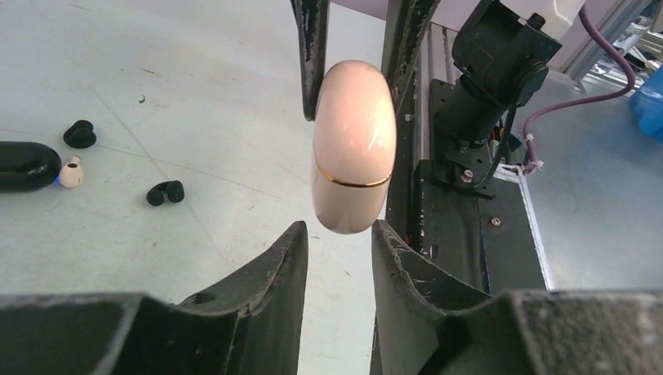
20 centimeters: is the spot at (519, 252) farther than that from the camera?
yes

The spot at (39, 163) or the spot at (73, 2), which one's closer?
Of the spot at (73, 2) and the spot at (39, 163), nearest the camera position is the spot at (39, 163).

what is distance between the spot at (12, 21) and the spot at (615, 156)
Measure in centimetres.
Taking depth into account, the spot at (12, 21) and the spot at (615, 156) are 75.3 centimeters apart.

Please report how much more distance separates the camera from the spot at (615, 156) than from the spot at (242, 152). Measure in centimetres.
Along the optical axis, the spot at (615, 156) lies beyond the spot at (242, 152) by 16.2 centimeters.

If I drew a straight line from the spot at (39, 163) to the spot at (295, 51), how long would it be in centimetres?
Taking depth into account, the spot at (39, 163) and the spot at (295, 51) are 31.2 centimeters apart.

